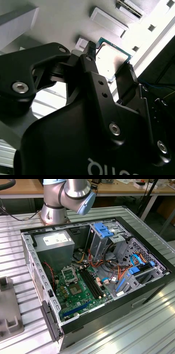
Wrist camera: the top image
Out of the cpu at (113,58) and point (50,154), the one further from the camera is the cpu at (113,58).
Seen from the camera, point (68,120) lies at a depth of 6.9cm.
Of point (127,97) and point (52,67), the one farther from the camera is point (127,97).
The 3D distance between the cpu at (113,58) and point (127,97) comes to 4.5cm.
The camera is separated from point (10,136) by 6.4cm.
Along the camera's viewing axis, point (107,151) is 6.4cm out.
The range from the camera to point (152,132) is 7.7cm.
Going straight from point (10,136) to point (52,67) covers 5.5cm.
